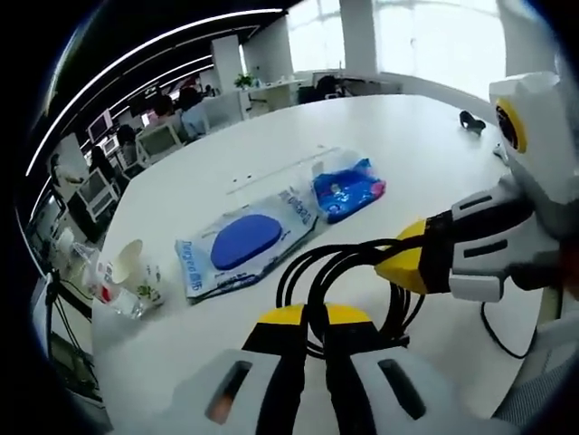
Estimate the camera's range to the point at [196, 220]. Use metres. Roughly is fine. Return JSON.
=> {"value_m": 0.32}
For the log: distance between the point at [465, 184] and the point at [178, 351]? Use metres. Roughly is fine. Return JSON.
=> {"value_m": 0.59}
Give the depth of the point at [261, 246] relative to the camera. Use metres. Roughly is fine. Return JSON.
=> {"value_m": 0.25}
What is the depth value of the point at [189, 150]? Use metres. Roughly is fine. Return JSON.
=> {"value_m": 0.64}
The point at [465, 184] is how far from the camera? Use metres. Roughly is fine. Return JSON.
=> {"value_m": 0.32}
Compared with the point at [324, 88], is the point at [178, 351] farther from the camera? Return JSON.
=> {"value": false}
